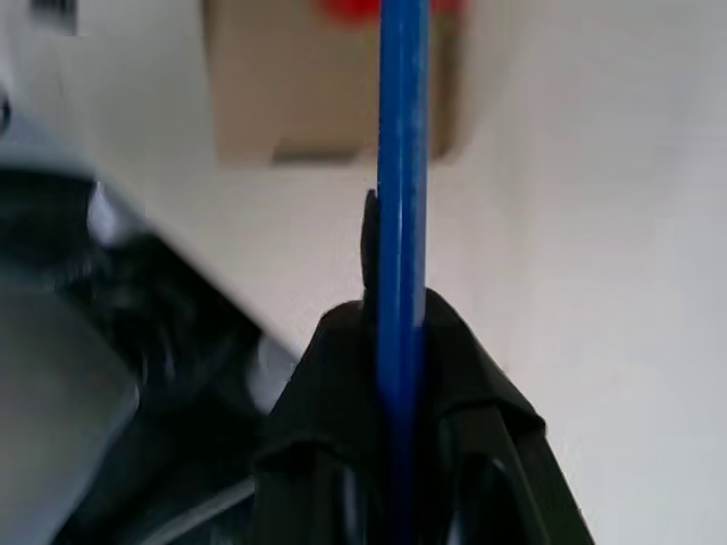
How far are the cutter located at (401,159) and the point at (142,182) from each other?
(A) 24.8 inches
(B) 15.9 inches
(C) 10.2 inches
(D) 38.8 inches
(C)
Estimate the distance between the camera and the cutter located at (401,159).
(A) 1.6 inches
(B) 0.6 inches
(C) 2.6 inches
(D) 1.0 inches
(C)
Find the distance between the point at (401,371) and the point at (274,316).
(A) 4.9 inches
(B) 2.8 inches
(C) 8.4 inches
(C)
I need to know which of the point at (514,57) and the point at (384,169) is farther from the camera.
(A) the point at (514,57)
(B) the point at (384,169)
(A)
